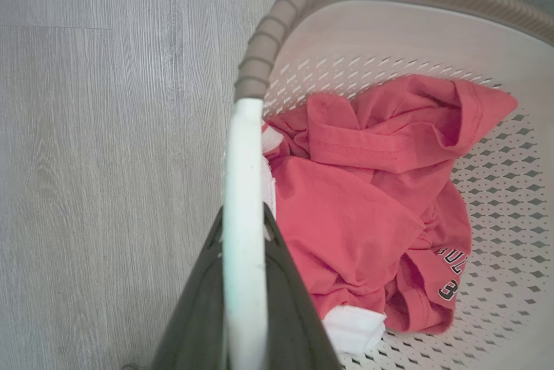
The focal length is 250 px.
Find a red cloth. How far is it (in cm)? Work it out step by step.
Pixel: (373, 215)
Endpoints: (359, 307), (397, 79)
Size in the image = √((397 - 359)² + (307 - 79)²) = 231 px
True size ≈ 17.2 cm
Distance = focal length × true size / size in the image = 250 × 17.2 / 231 = 18.6 cm
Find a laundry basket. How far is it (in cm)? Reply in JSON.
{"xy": [329, 47], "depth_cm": 13.8}
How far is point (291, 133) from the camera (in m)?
0.192
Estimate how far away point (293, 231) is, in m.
0.168
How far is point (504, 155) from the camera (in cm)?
22.3
